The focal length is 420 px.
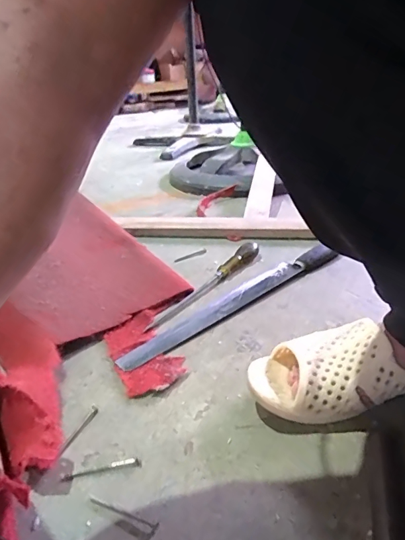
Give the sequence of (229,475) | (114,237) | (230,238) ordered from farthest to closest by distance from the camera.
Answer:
1. (230,238)
2. (114,237)
3. (229,475)

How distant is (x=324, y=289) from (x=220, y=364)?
0.239m

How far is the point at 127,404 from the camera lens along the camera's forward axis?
1.531 feet

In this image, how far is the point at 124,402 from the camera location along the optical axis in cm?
47.1

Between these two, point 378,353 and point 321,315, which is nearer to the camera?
point 378,353

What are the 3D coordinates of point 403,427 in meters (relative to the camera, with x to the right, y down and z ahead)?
(0.193, 0.151, 0.407)

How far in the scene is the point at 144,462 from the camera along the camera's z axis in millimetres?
399

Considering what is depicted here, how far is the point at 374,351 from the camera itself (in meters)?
0.413

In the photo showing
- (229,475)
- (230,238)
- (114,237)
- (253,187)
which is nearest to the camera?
(229,475)

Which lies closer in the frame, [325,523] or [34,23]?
[34,23]

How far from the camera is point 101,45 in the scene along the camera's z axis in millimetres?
235

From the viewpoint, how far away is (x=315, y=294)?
64.9cm

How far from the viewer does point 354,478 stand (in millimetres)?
368

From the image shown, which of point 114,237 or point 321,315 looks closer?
point 321,315

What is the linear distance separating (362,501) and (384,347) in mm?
138

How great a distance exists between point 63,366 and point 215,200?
2.059 feet

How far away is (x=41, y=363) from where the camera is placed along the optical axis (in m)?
0.515

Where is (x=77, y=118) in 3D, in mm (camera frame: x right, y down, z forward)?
(-72, -87, 243)

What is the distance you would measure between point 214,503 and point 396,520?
0.141 meters

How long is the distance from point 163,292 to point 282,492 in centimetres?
35.1

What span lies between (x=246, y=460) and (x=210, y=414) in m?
0.068

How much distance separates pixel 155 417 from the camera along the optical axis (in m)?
0.446

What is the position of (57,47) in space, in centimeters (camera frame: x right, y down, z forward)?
(-7.7, -11.7, 22.3)
